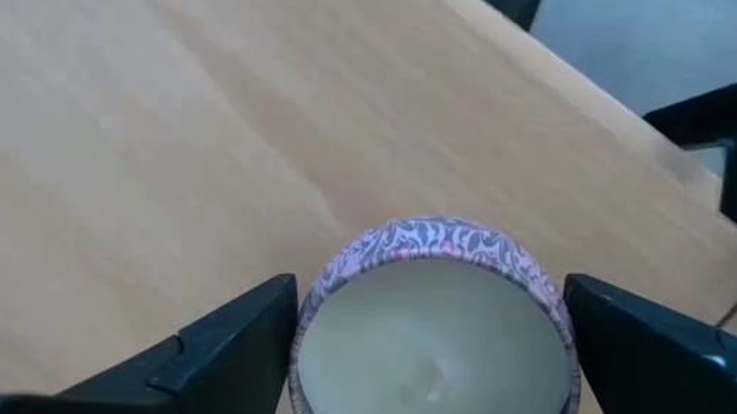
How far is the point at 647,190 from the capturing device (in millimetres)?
118

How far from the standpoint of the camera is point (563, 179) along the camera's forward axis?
0.398 feet

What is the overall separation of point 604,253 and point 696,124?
0.644 feet

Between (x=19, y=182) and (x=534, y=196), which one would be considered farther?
(x=19, y=182)

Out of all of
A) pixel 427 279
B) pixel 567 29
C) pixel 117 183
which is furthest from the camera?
pixel 567 29

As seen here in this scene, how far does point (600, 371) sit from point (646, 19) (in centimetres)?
122.2

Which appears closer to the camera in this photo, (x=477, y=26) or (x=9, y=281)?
(x=477, y=26)

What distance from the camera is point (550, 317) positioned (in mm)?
87

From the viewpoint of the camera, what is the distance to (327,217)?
0.430 feet

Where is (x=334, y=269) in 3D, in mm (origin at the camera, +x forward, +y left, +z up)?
(95, 7, -13)

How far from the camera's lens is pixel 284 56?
0.131 meters

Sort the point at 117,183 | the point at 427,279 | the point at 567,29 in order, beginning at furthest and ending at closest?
the point at 567,29 > the point at 117,183 > the point at 427,279

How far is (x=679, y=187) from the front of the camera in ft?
0.387

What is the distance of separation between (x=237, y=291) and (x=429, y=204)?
61mm

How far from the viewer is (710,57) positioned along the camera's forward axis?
1.021 m

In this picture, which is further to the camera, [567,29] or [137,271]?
[567,29]

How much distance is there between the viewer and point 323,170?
0.131 meters

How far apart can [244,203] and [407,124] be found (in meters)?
0.051

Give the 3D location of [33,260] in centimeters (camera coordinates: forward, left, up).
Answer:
(14.5, 10.2, -1.6)

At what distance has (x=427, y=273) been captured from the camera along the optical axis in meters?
0.094

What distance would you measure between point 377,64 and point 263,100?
0.034m

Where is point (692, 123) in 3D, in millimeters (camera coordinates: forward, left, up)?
(260, -190, 49)

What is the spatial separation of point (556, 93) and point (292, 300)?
0.086 m
